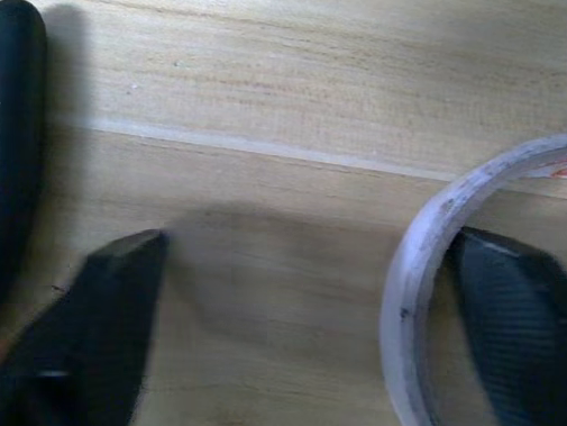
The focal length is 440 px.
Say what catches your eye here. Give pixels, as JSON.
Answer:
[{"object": "tape", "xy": [436, 315]}]

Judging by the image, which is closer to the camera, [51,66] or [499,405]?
[499,405]

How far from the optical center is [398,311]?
0.284 feet

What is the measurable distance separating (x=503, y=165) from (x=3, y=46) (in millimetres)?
109

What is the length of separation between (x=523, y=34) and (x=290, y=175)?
0.242 ft

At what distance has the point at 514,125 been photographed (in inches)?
4.48

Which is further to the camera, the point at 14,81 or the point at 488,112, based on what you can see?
the point at 488,112

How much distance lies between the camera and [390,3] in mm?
117

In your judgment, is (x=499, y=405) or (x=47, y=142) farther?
(x=47, y=142)

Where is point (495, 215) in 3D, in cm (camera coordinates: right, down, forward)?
(5.1, 0.1, 10.9)

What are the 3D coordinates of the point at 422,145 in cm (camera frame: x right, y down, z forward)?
(3.4, -1.7, 11.1)

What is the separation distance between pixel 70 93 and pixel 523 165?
105mm

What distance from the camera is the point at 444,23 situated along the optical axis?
0.117m

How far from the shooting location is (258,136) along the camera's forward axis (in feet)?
0.353

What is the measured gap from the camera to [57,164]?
10.2cm

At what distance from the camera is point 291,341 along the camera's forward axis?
0.099 metres

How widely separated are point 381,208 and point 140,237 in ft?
0.183

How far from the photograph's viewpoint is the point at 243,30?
0.112 meters
